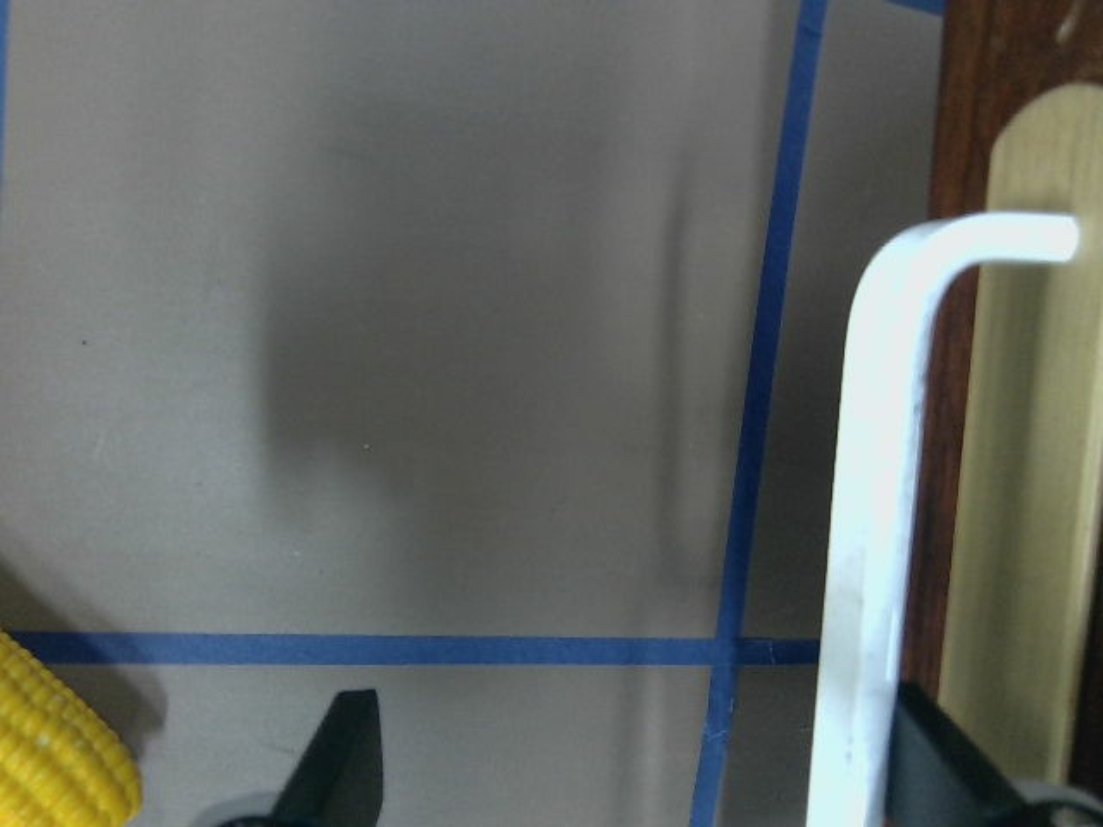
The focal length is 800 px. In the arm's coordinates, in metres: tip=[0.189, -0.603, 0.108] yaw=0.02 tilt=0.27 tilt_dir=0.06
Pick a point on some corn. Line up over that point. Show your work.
Corn: at (66, 767)
Where the gripper would land: (506, 556)
Error right in the picture ≈ -0.125 m
Error up in the picture ≈ -0.036 m
Picture right, in the arm's axes = (cos(yaw), sin(yaw)) = (cos(0.02), sin(0.02)) = (1.000, 0.020)
Picture up, in the arm's axes = (-sin(yaw), cos(yaw)) = (-0.020, 1.000)
Move = error right · picture right + error up · picture up = -0.125 · (1.000, 0.020) + (-0.036) · (-0.020, 1.000) = (-0.124, -0.038) m
Goal = tip + move = (0.189, -0.603) + (-0.124, -0.038) = (0.065, -0.641) m
Distance to move = √((-0.124)² + (-0.038)²) = 0.130 m
Lined up already (within 0.02 m)? 0.130 ≥ 0.02, so no
